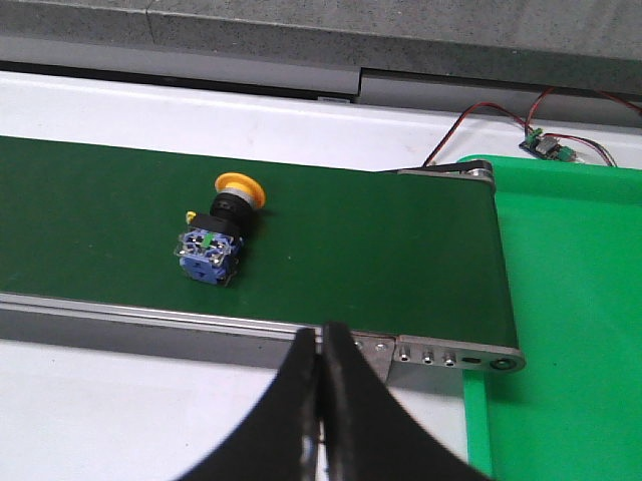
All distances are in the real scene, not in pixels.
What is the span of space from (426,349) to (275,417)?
0.817ft

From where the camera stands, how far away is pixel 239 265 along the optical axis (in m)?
0.341

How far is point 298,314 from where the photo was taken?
0.319 m

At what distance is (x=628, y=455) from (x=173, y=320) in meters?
0.313

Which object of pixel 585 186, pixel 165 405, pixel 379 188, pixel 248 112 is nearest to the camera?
pixel 165 405

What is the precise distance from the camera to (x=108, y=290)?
32.4cm

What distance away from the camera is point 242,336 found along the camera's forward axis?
323 millimetres

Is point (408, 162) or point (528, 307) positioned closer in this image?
point (528, 307)

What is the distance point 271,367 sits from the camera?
14.29 inches

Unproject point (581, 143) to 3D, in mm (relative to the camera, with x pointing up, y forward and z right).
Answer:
(91, 534, 283)

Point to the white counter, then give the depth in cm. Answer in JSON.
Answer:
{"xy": [252, 120], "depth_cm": 54.4}

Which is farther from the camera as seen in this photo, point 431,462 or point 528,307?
point 528,307

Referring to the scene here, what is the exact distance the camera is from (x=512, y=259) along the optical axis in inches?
17.02

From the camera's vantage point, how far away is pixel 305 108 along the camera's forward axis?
0.559 metres

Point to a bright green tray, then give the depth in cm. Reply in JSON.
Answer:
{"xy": [572, 332], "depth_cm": 38.7}

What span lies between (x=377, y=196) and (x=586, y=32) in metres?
0.310

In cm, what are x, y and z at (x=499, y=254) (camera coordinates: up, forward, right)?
(-1.8, 35.5, 13.0)

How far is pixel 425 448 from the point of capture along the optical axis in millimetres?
66

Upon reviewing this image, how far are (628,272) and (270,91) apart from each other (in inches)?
16.06
